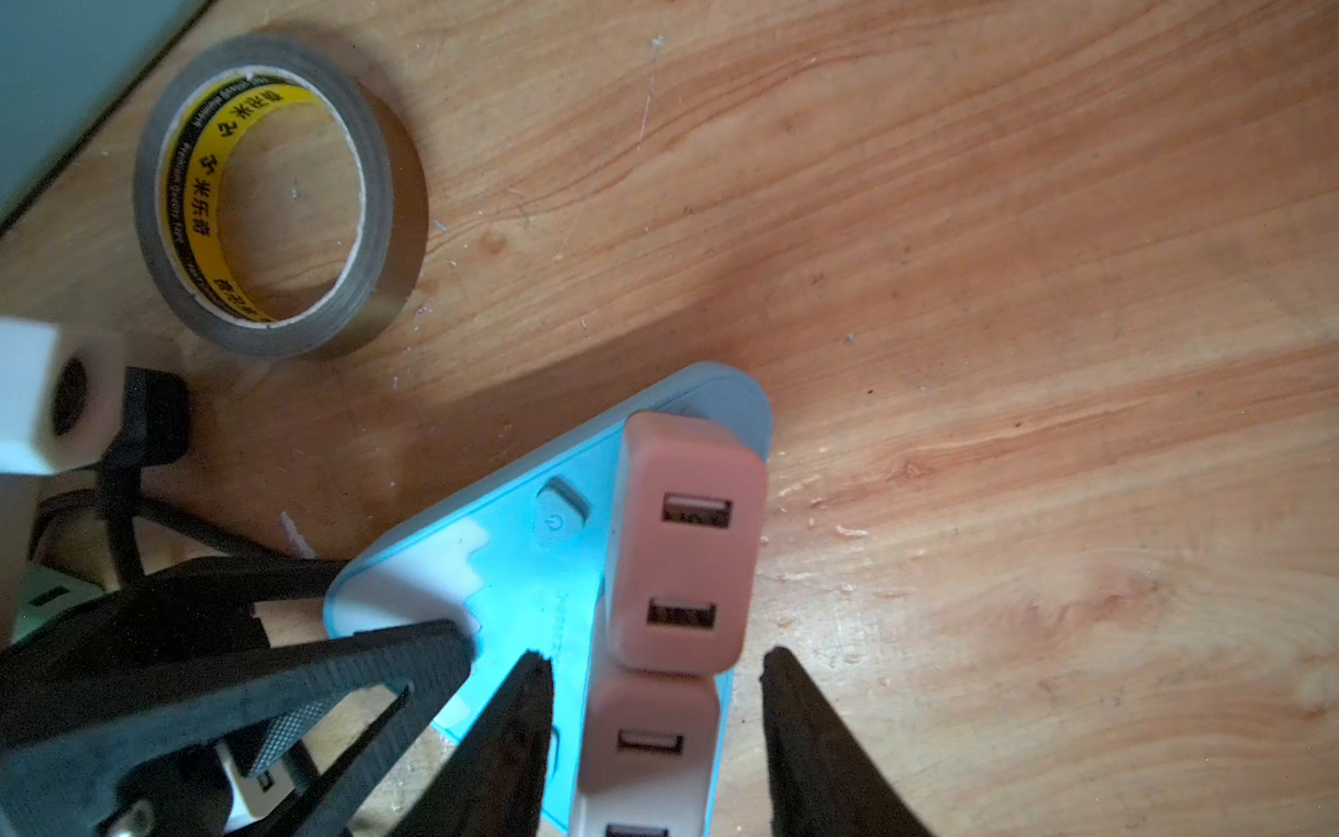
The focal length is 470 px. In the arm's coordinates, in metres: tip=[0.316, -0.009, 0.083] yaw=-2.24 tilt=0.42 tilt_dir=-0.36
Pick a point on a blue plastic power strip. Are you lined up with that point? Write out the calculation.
Blue plastic power strip: at (495, 562)
Spot straight below the gripper: (685, 552)
Error right in the picture ≈ -0.047 m
Error up in the picture ≈ 0.010 m, ignoring height (the point only appears below the landing spot because of the viewpoint)
Picture right, in the arm's axes = (cos(yaw), sin(yaw)) = (cos(-2.24), sin(-2.24)) = (-0.620, -0.784)
Picture up, in the arm's axes = (-sin(yaw), cos(yaw)) = (0.784, -0.620)
Move = error right × picture right + error up × picture up = -0.047 × (-0.620, -0.784) + 0.010 × (0.784, -0.620) = (0.037, 0.031) m
Goal = tip + move = (0.316, -0.009) + (0.037, 0.031) = (0.353, 0.022) m
Length of the move = √(0.037² + 0.031²) = 0.048 m
Lined up (within 0.02 m)? 0.048 ≥ 0.02, so no
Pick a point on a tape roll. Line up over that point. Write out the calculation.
Tape roll: at (258, 74)
Spot straight below the gripper: (685, 552)
Error right in the picture ≈ -0.141 m
Error up in the picture ≈ 0.149 m
Picture right, in the arm's axes = (cos(yaw), sin(yaw)) = (cos(-2.24), sin(-2.24)) = (-0.620, -0.784)
Picture up, in the arm's axes = (-sin(yaw), cos(yaw)) = (0.784, -0.620)
Move = error right × picture right + error up × picture up = -0.141 × (-0.620, -0.784) + 0.149 × (0.784, -0.620) = (0.204, 0.018) m
Goal = tip + move = (0.316, -0.009) + (0.204, 0.018) = (0.520, 0.009) m
Length of the move = √(0.204² + 0.018²) = 0.205 m
Lined up to begin with (within 0.02 m)? 0.205 ≥ 0.02, so no
